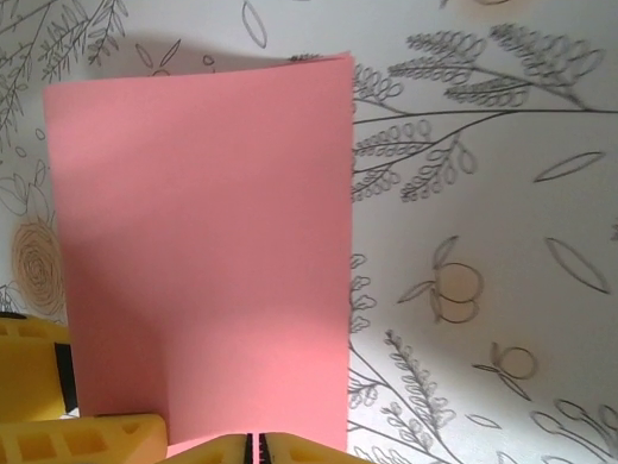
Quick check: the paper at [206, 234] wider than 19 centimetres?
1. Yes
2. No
2. No

